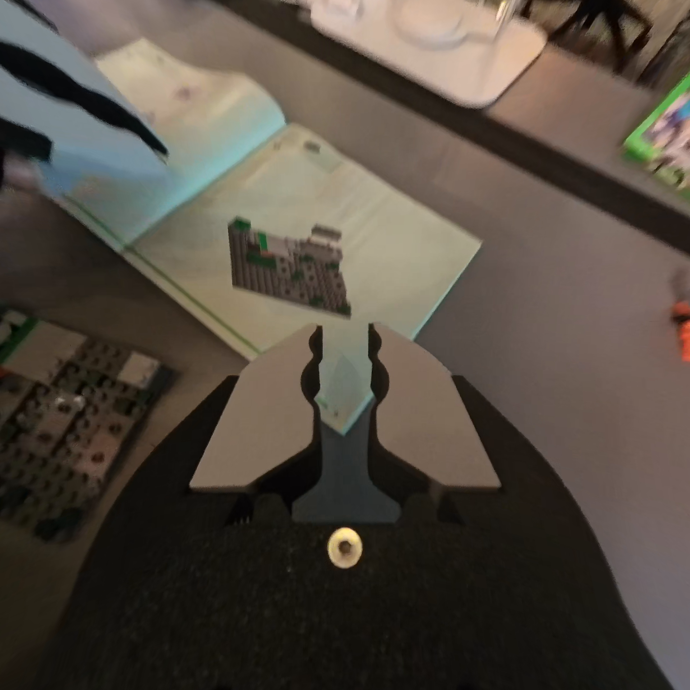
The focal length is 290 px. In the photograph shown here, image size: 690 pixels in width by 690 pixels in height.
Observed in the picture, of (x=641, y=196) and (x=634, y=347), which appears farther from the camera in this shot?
(x=641, y=196)

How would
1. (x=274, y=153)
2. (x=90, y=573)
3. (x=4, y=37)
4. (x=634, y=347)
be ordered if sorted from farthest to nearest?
(x=274, y=153)
(x=634, y=347)
(x=4, y=37)
(x=90, y=573)

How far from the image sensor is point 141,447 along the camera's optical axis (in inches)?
6.42

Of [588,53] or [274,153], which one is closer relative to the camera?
[274,153]

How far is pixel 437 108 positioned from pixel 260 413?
0.334 metres

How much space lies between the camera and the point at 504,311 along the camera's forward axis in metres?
0.205

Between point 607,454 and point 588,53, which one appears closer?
point 607,454

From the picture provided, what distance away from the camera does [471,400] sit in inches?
3.35

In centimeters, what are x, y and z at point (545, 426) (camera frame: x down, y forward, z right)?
(5.0, 17.8, 12.3)

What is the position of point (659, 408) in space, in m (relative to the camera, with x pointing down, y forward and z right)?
(0.040, 0.186, 0.202)

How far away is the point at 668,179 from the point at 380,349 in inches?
13.49

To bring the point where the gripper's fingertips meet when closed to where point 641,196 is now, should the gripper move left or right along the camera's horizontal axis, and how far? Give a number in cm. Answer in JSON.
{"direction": "right", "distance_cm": 25.6}

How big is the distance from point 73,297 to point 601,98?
1.649ft

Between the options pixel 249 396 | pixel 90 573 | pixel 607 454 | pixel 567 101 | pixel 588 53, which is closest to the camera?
pixel 90 573

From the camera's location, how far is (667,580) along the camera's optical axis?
0.153 meters

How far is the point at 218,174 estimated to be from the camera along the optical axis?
0.759 feet

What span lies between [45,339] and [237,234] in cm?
13.3

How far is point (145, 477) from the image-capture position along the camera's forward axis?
0.212ft

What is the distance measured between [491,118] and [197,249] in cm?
29.4

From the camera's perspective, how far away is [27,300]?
0.623 feet

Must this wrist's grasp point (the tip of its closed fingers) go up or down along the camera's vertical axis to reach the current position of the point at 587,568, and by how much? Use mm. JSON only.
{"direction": "down", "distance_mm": 47}

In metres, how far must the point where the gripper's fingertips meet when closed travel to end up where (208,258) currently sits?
0.125

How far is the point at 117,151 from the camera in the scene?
0.493ft

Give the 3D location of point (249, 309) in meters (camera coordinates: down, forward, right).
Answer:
(-0.024, 0.193, -0.064)

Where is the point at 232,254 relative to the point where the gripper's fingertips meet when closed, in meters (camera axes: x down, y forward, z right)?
(-0.056, 0.062, -0.080)

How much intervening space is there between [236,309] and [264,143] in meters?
0.157

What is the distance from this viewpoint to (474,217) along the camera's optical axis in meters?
0.233
